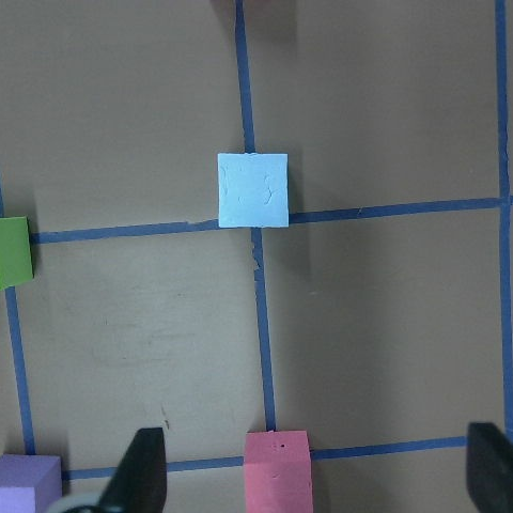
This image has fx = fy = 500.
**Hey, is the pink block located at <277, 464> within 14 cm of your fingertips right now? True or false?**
False

